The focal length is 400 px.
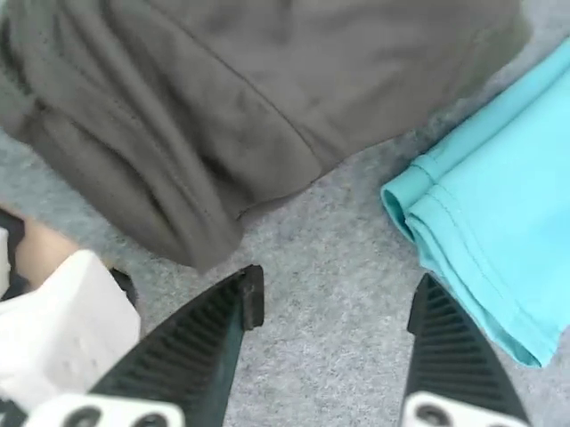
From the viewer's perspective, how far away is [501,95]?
207 mm

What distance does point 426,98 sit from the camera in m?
0.20

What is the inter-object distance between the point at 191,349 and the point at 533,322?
213 millimetres

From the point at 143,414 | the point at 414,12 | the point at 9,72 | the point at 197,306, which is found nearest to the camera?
the point at 143,414

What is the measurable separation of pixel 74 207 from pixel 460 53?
0.641ft

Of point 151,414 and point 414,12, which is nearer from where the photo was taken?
point 151,414

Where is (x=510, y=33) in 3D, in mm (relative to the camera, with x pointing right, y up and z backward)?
(110, 92, -204)

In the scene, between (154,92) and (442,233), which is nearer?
(154,92)

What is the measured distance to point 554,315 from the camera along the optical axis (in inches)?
9.20

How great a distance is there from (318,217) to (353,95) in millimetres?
63

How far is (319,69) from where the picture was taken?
18.5cm

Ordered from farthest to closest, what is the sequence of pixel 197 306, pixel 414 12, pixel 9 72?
1. pixel 414 12
2. pixel 9 72
3. pixel 197 306

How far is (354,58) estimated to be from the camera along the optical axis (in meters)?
0.19

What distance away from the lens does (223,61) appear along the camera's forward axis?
6.80 inches

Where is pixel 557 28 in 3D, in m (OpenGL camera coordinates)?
(0.140, 0.098, -0.211)

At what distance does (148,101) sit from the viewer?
17.0 cm

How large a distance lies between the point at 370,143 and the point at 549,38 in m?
0.11

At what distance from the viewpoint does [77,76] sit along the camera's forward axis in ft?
0.53

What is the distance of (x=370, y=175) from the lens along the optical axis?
210mm

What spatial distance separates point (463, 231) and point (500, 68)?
0.291 feet

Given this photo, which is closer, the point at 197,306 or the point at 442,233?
the point at 197,306

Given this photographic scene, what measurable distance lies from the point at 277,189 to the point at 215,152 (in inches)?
1.38

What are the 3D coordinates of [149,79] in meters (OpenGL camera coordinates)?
(-0.060, 0.056, -0.167)
